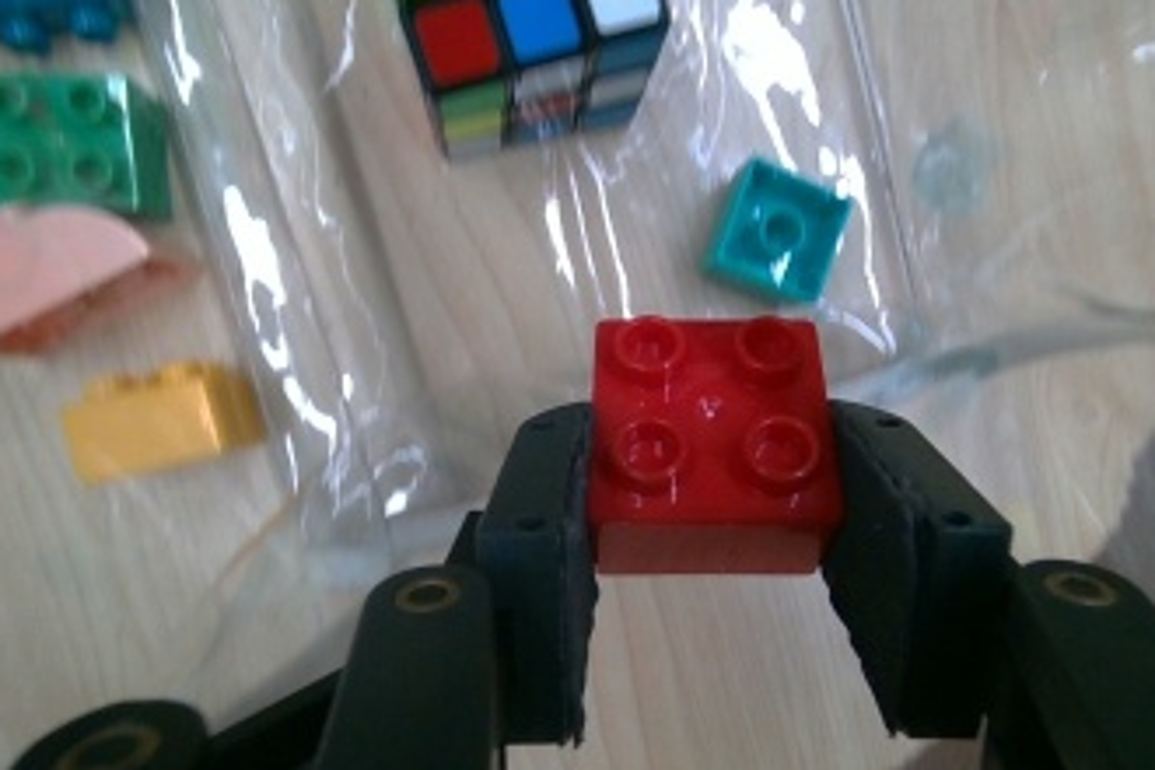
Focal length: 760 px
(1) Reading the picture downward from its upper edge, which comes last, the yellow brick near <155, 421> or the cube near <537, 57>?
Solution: the yellow brick
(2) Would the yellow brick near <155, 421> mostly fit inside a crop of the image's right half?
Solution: no
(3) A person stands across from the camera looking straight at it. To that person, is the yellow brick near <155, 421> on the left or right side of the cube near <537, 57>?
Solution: right
